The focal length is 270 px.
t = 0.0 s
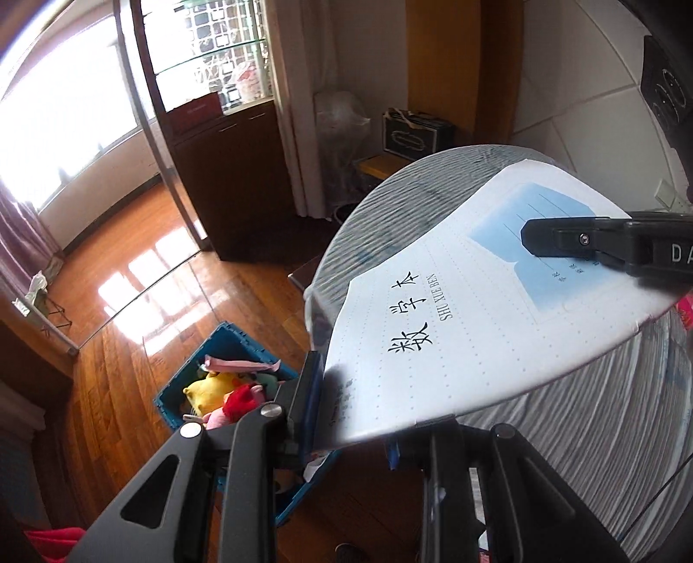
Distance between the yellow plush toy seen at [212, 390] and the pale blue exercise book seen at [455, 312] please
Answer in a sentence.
The Euclidean distance from the yellow plush toy seen at [212, 390] to the pale blue exercise book seen at [455, 312] measures 30.1 inches.
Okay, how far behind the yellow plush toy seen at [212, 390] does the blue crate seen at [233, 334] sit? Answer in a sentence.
Compared with the yellow plush toy seen at [212, 390], the blue crate seen at [233, 334] is farther from the lens by 6.5 inches.
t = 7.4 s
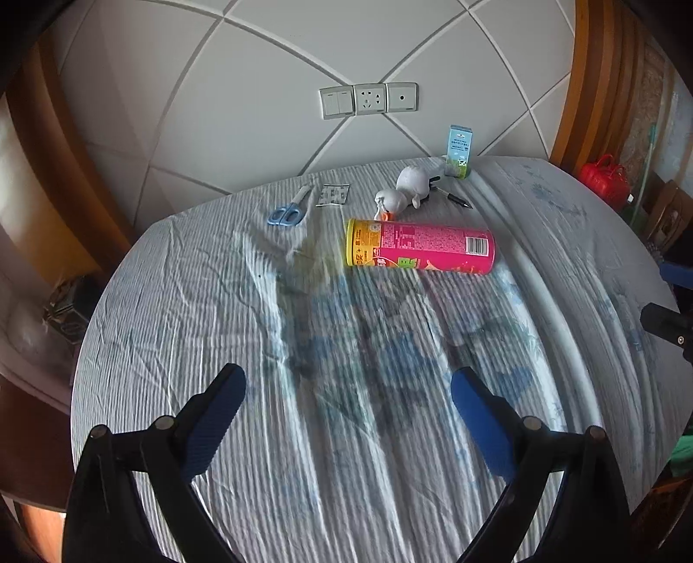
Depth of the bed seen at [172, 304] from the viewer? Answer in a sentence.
The distance from the camera to the bed seen at [172, 304] is 15.4 inches.
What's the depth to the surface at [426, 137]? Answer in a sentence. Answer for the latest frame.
The distance between the lens and the surface at [426, 137] is 26.2 inches.
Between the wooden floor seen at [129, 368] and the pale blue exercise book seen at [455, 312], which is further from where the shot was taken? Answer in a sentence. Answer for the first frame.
Measured from the camera, the farther of the pale blue exercise book seen at [455, 312] and the wooden floor seen at [129, 368] is the wooden floor.
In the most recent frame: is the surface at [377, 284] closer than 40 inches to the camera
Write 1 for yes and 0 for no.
1
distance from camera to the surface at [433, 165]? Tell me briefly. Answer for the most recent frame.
The camera depth at the surface at [433, 165] is 22.3 inches.
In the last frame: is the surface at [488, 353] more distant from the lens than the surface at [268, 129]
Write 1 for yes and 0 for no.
0
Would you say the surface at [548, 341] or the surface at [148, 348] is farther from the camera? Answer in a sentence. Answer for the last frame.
When the surface at [548, 341] and the surface at [148, 348] are compared by camera distance, the farther is the surface at [148, 348].
